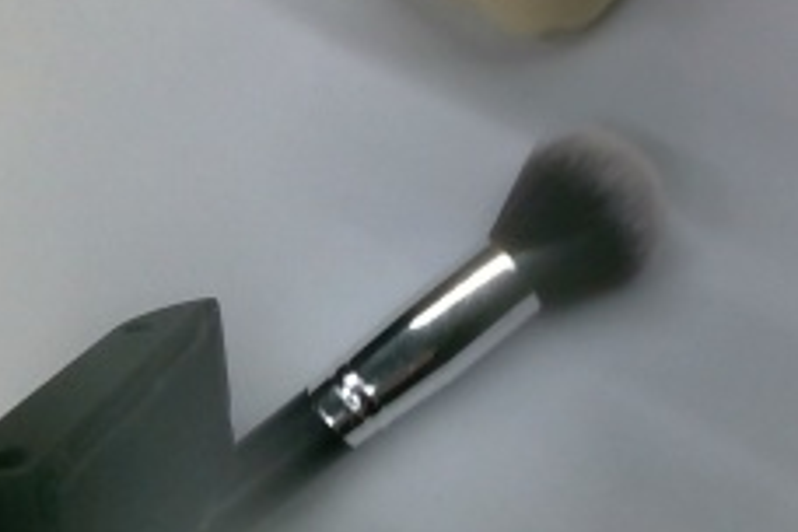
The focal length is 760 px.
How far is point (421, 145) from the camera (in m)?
0.192
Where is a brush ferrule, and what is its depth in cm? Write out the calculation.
Position in the image: (477, 306)
Opposite edges: (325, 424), (519, 274)
Size in pixels = √((519 - 325)² + (424 - 274)²) = 245 px
Physical size ≈ 5.1 cm
Distance = focal length × physical size / size in pixels = 760 × 5.1 / 245 = 15.8 cm
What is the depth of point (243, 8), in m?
0.209
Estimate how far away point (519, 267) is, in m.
0.161
